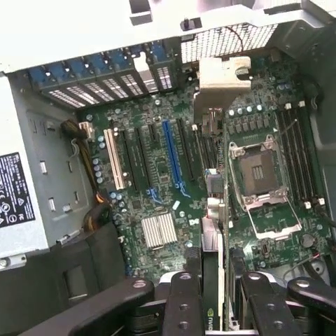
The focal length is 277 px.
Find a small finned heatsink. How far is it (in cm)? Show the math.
Pixel: (158, 230)
Edges: (155, 216), (162, 245)
Apparent span = √((162 − 155)² + (245 − 216)²) = 30 px
Real span ≈ 4.3 cm
Depth = focal length × real span ÷ apparent span = 277 × 4.3 ÷ 30 = 39.7 cm
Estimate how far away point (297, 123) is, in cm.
40.2
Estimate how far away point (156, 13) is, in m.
0.408
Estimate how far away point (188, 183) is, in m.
0.400
